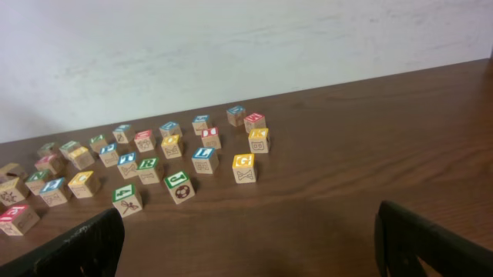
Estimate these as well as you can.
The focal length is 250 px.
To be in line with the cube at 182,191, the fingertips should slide 8.7 cm to the left.
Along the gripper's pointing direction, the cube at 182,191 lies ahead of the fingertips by 21.2 cm.
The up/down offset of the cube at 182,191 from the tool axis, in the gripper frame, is 14.2 cm down.
